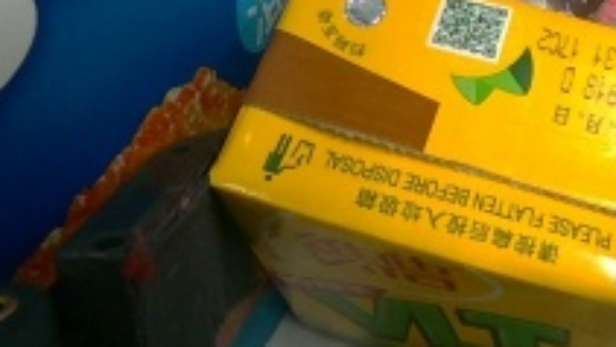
- What's the difference between how far the spot at pixel (284, 322) is and how far the spot at pixel (112, 91) is from the camera? Use a full sentence.
- Behind the spot at pixel (112, 91), at a greater camera distance, sits the spot at pixel (284, 322), by 0.098 m.
- What's the difference between how far the spot at pixel (217, 48) is and how far the spot at pixel (582, 223) is from the camera? Use a full sentence.
- Behind the spot at pixel (582, 223), at a greater camera distance, sits the spot at pixel (217, 48), by 0.023 m.
- distance camera the spot at pixel (424, 158)
Use a full sentence.
- The camera is separated from the spot at pixel (424, 158) by 0.074 m.
- I'd like the distance from the camera to the spot at pixel (284, 167). Use a full sentence.
- The distance between the camera and the spot at pixel (284, 167) comes out to 0.076 m.
- Estimate how far from the lens the spot at pixel (526, 83) is. Use a full sentence.
- The scene depth at the spot at pixel (526, 83) is 0.076 m.
- how far is the spot at pixel (284, 322) from the spot at pixel (284, 167) in real life
Use a full sentence.
- The spot at pixel (284, 322) lies at a distance from the spot at pixel (284, 167) of about 0.110 m.
